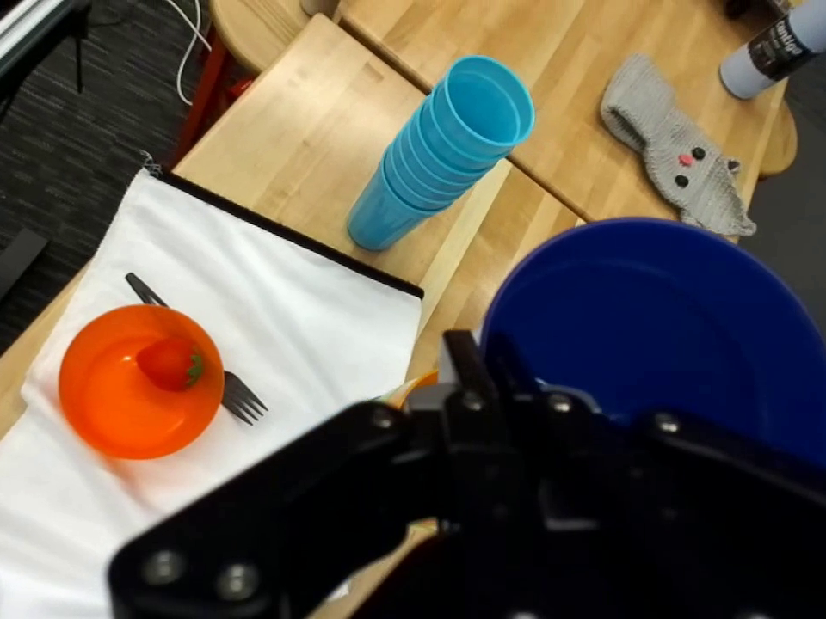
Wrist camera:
<question>Can the hand, opened 9.6 cm, get around the strawberry?</question>
<answer>Yes.</answer>
<question>How wide do my fingers need to spread to hold the orange bowl? A rough figure will do.</question>
<answer>12 cm.</answer>
<question>Calculate the distance from the strawberry at [165, 363] to the white cloth at [316, 309]. A rough figure will do.</question>
<answer>16 cm.</answer>
<question>Length of the straight line joining the orange bowl at [109, 408] and the black fork at [239, 395]? A rough figure will do.</question>
<answer>10 cm.</answer>
